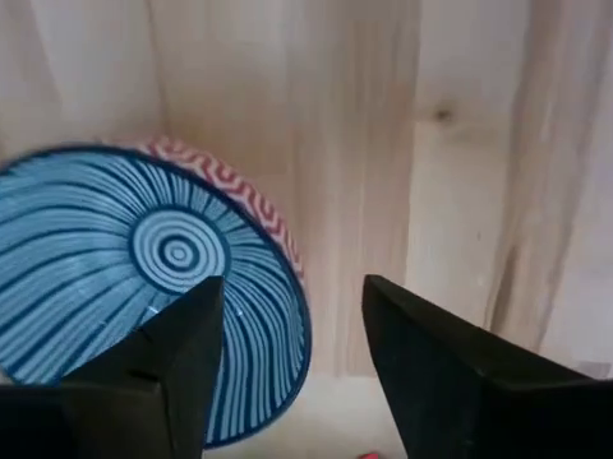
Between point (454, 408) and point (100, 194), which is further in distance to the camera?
point (100, 194)

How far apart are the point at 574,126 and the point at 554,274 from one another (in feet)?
0.19

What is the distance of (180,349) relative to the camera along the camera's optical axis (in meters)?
0.07

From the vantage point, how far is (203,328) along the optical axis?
0.08 metres

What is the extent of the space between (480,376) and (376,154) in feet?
0.34

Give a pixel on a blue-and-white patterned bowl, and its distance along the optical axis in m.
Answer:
[113, 293], 0.162 m

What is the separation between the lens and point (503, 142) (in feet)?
0.49

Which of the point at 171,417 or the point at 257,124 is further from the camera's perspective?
the point at 257,124

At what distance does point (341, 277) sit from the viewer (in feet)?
0.59

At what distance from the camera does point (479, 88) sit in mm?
144

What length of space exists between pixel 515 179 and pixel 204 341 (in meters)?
0.13

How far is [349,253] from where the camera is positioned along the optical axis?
0.570 feet

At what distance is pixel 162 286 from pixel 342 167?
0.275ft

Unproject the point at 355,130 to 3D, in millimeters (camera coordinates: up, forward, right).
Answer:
(36, 153, 17)

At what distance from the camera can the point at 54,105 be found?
15.8cm

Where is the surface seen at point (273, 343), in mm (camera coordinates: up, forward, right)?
(-38, 138, -11)

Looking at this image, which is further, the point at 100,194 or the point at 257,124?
the point at 257,124

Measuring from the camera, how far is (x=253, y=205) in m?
0.12
